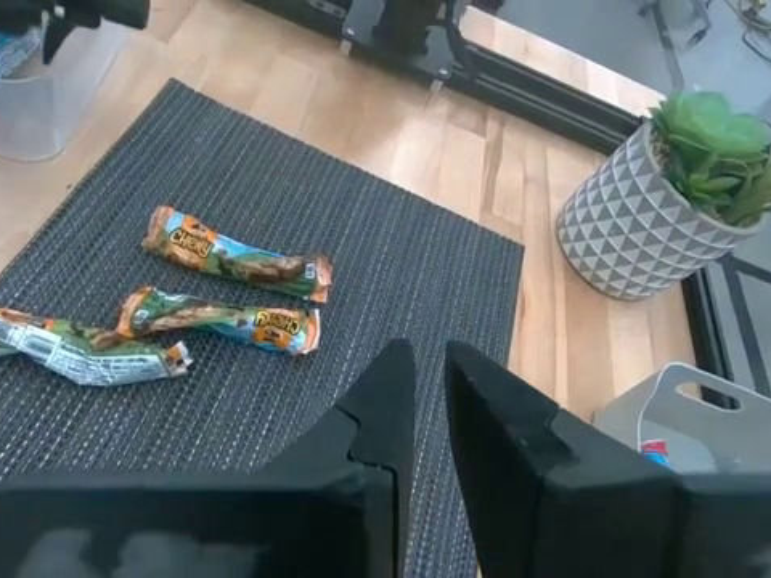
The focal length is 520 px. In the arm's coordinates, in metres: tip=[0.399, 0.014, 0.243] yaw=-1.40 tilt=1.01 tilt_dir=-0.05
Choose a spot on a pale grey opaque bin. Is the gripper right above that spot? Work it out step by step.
Pale grey opaque bin: pixel (754, 439)
Where the gripper would land: (247, 552)
Error right in the image ≈ 0.379 m
Error up in the image ≈ 0.093 m
Image right, in the arm's axes = (cos(yaw), sin(yaw)) = (cos(-1.40), sin(-1.40)) = (0.170, -0.985)
Image up, in the arm's axes = (-sin(yaw), cos(yaw)) = (0.985, 0.170)
Move = error right × image right + error up × image up = 0.379 × (0.170, -0.985) + 0.093 × (0.985, 0.170) = (0.156, -0.358) m
Target = tip + move = (0.399, 0.014) + (0.156, -0.358) = (0.555, -0.344) m
Length of the move = √(0.156² + (-0.358)²) = 0.391 m
Lined up (within 0.02 m)? 0.391 ≥ 0.02, so no
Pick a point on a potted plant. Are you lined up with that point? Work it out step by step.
Potted plant: pixel (680, 195)
Where the gripper would land: (247, 552)
Error right in the image ≈ 0.287 m
Error up in the image ≈ 0.254 m
Image right, in the arm's axes = (cos(yaw), sin(yaw)) = (cos(-1.40), sin(-1.40)) = (0.170, -0.985)
Image up, in the arm's axes = (-sin(yaw), cos(yaw)) = (0.985, 0.170)
Move = error right × image right + error up × image up = 0.287 × (0.170, -0.985) + 0.254 × (0.985, 0.170) = (0.299, -0.240) m
Target = tip + move = (0.399, 0.014) + (0.299, -0.240) = (0.698, -0.226) m
Length of the move = √(0.299² + (-0.240)²) = 0.383 m
Lined up (within 0.02 m)? 0.383 ≥ 0.02, so no
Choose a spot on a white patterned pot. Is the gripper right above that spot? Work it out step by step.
White patterned pot: pixel (640, 240)
Where the gripper would land: (247, 552)
Error right in the image ≈ 0.284 m
Error up in the image ≈ 0.243 m
Image right, in the arm's axes = (cos(yaw), sin(yaw)) = (cos(-1.40), sin(-1.40)) = (0.170, -0.985)
Image up, in the arm's axes = (-sin(yaw), cos(yaw)) = (0.985, 0.170)
Move = error right × image right + error up × image up = 0.284 × (0.170, -0.985) + 0.243 × (0.985, 0.170) = (0.288, -0.238) m
Target = tip + move = (0.399, 0.014) + (0.288, -0.238) = (0.687, -0.224) m
Length of the move = √(0.288² + (-0.238)²) = 0.374 m
Lined up (within 0.02 m)? 0.374 ≥ 0.02, so no
